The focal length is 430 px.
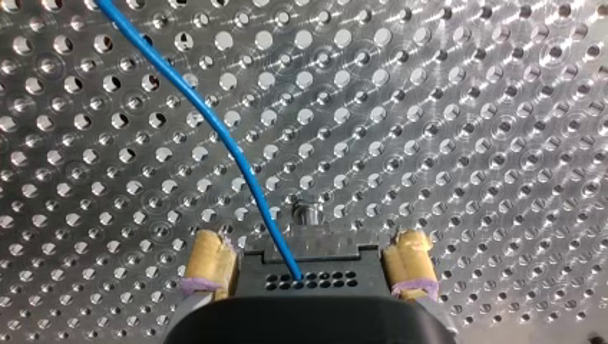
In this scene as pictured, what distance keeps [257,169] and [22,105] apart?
12.8 cm

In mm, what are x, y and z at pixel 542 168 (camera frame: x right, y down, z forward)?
(138, -9, 253)

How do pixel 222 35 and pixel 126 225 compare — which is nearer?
pixel 222 35

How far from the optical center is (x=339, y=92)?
230 millimetres

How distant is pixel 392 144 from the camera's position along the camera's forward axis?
0.800 ft

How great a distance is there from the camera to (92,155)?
0.245 metres

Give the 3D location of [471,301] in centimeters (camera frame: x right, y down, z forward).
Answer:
(11.2, 8.0, 29.5)

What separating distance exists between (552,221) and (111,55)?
271 millimetres

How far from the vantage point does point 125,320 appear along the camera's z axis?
0.293 meters

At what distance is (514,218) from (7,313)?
335 mm

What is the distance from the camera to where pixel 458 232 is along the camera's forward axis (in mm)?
271

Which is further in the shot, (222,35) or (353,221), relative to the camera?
(353,221)

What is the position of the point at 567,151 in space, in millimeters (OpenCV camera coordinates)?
(150, -19, 249)

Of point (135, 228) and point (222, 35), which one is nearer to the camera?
point (222, 35)

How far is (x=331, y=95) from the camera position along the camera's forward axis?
9.09 inches

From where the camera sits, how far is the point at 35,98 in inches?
8.95

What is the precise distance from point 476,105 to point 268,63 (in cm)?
11.4

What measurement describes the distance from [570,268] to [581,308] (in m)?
0.039

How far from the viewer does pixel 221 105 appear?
0.761ft

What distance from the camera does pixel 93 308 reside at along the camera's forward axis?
11.36 inches

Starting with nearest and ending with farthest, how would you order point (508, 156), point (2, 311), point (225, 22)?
point (225, 22) < point (508, 156) < point (2, 311)

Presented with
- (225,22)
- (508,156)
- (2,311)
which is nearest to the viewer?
(225,22)

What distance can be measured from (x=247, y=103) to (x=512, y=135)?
0.489 feet
